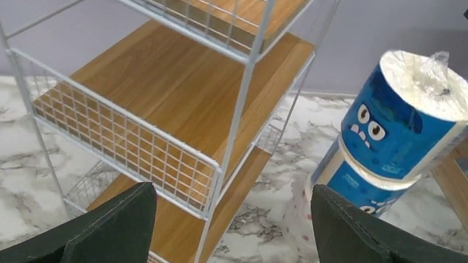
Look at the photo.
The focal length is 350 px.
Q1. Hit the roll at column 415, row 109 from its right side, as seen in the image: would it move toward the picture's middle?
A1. yes

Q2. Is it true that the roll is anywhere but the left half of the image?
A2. yes

